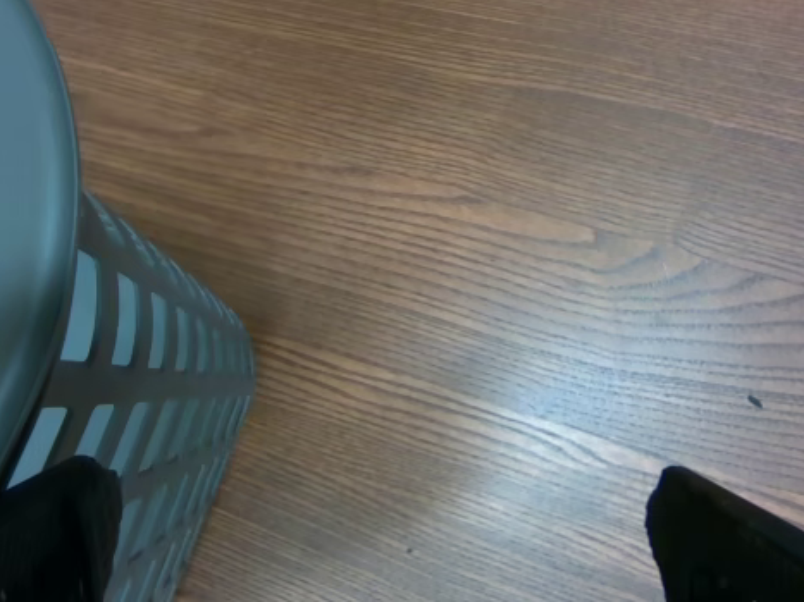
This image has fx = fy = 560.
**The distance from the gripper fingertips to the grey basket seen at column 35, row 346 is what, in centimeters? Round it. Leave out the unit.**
6

